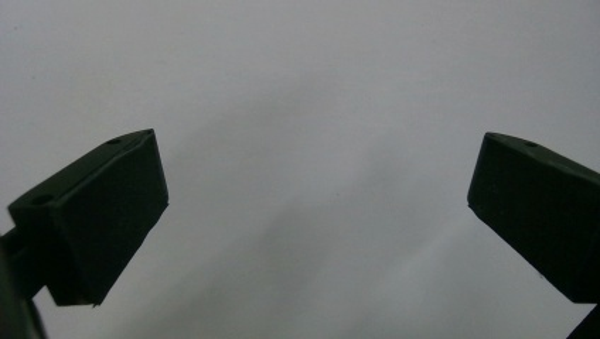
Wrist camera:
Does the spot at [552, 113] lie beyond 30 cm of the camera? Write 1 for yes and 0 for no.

0

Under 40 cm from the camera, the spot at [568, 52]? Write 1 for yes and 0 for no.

1

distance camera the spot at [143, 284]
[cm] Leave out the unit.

13.3

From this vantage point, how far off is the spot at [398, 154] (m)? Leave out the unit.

0.159

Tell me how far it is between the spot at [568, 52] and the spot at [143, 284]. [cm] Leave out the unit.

27.1

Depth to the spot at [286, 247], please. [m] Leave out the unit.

0.139

